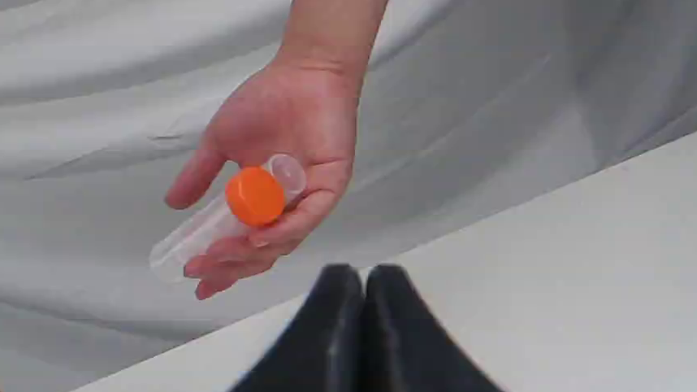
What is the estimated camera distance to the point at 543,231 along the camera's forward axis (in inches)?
22.11

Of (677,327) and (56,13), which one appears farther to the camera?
(56,13)

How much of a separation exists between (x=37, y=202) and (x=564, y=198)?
0.471 metres

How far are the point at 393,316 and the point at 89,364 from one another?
30.37 inches

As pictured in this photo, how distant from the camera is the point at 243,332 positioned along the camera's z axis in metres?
0.652

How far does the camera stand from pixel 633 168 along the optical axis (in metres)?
0.584

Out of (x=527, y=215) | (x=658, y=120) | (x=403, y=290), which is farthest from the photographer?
(x=658, y=120)

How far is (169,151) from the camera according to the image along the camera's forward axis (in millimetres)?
688

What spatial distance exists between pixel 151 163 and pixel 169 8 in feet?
0.484

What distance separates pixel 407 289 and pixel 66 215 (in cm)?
66.0

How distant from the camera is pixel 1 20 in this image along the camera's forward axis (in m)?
0.617

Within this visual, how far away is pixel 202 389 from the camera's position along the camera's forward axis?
597mm

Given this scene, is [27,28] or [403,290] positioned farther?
[27,28]

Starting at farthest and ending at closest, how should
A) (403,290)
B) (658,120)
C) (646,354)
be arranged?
(658,120) > (646,354) > (403,290)

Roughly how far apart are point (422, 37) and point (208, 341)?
397mm

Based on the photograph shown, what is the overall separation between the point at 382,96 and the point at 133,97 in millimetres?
287

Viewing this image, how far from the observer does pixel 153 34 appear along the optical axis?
634mm

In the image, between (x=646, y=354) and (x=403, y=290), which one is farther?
(x=646, y=354)

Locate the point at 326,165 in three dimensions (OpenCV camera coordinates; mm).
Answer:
(-11, -16, 386)

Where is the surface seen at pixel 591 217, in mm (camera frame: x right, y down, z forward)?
(180, 16, 548)

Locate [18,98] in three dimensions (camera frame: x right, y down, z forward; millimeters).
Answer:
(-288, -85, 650)

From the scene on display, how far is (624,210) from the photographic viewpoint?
536 millimetres

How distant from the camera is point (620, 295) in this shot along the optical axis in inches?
17.79
